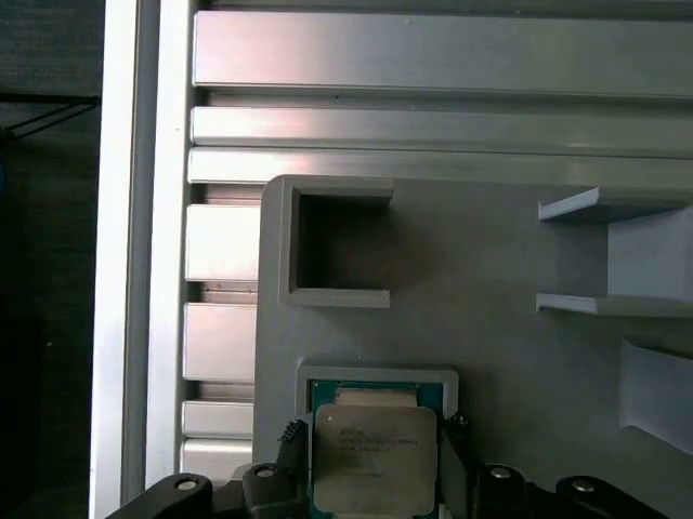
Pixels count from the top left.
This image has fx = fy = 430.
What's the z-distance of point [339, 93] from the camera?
I'd say 6.9 inches.
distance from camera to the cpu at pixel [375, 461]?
That's 5.8 inches.
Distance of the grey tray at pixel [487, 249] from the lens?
Approximately 6.5 inches.
